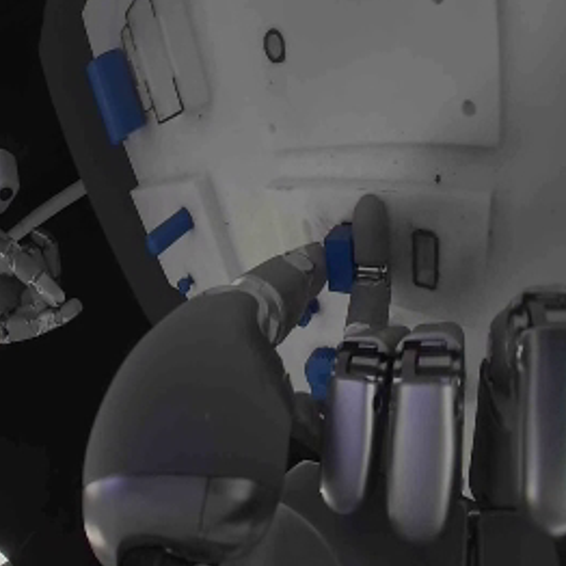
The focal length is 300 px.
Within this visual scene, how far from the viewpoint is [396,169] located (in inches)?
4.47

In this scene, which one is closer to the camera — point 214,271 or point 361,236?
point 361,236

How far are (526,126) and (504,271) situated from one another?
0.049 meters

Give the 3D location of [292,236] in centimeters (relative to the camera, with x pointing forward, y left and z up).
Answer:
(16.7, -0.5, 2.1)

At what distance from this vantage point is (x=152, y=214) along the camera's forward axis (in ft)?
0.928

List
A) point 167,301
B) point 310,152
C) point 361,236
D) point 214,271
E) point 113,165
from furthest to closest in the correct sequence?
1. point 167,301
2. point 113,165
3. point 214,271
4. point 310,152
5. point 361,236

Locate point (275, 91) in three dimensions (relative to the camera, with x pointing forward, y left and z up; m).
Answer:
(0.126, 0.005, 0.071)

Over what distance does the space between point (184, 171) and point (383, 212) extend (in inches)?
6.80

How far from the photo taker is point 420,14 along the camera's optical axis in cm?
7.2

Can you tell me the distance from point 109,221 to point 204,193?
0.403 metres

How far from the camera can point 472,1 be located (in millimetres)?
60

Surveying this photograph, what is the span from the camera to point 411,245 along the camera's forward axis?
11.6 cm

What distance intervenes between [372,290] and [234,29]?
126mm

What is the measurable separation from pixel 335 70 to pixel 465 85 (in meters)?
0.049

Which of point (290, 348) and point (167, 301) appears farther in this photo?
point (167, 301)

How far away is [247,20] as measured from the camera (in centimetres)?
11.6

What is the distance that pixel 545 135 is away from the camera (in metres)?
0.067

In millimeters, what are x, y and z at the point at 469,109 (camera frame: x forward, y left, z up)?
(76, -59, 46)

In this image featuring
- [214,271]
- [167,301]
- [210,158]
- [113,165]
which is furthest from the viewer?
[167,301]

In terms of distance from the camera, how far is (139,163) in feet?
0.917

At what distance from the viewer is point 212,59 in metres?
0.151

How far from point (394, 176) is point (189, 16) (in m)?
0.141

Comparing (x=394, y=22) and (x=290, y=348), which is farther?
(x=290, y=348)
